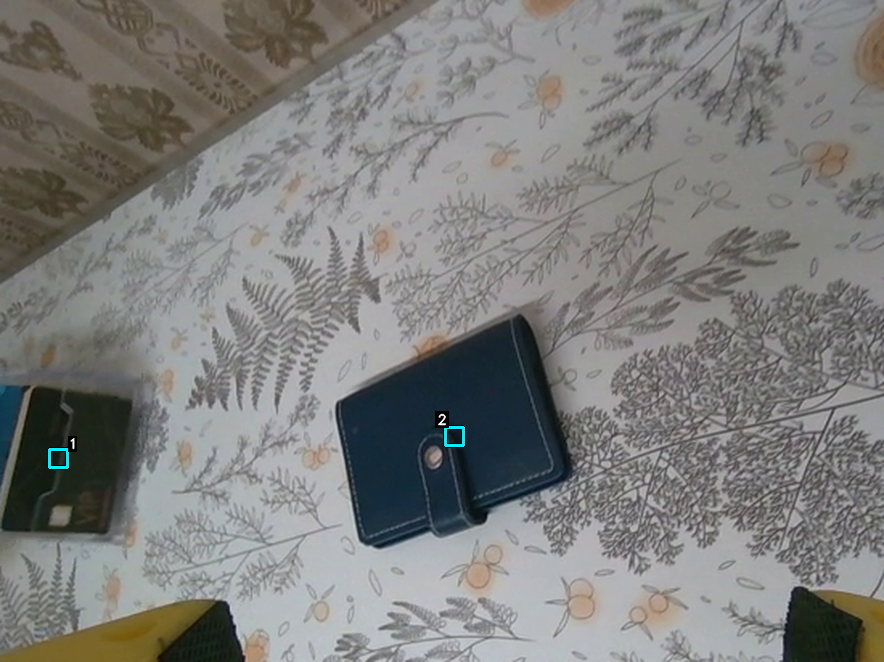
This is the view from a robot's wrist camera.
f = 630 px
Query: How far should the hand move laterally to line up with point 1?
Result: left: 0.269 metres
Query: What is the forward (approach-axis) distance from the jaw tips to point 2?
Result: about 0.168 metres
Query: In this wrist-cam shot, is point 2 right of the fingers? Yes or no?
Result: no
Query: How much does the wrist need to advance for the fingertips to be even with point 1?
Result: about 0.254 metres
